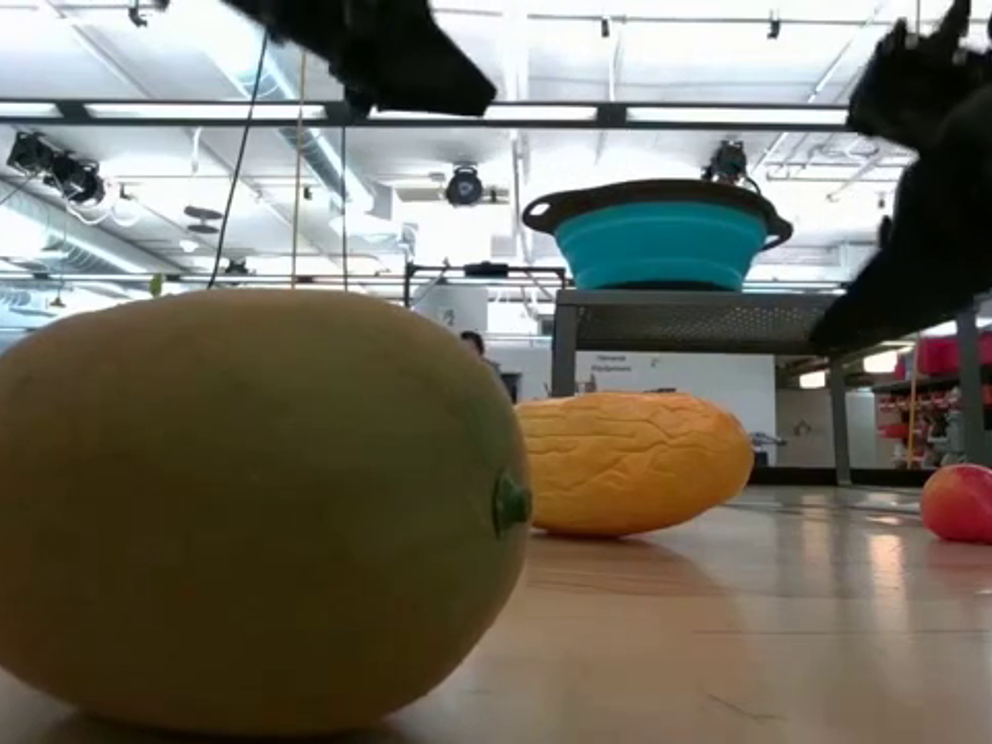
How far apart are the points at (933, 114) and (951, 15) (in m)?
0.037
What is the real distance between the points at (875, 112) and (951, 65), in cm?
4.5
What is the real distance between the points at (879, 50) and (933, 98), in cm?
3.0
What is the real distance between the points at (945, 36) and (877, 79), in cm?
2.9
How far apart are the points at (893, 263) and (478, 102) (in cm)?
30.6
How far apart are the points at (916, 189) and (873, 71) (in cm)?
6.9
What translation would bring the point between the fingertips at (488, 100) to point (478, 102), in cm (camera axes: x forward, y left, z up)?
1.2, 0.8, 0.3
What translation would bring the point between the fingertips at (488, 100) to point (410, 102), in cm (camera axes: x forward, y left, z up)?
0.5, 5.4, 0.0
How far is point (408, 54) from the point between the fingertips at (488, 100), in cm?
6.6
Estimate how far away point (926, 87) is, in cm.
27.6
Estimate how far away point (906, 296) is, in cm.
27.5
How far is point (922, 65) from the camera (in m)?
0.266
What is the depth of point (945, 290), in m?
0.266
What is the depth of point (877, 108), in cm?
30.1
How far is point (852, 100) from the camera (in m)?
0.299
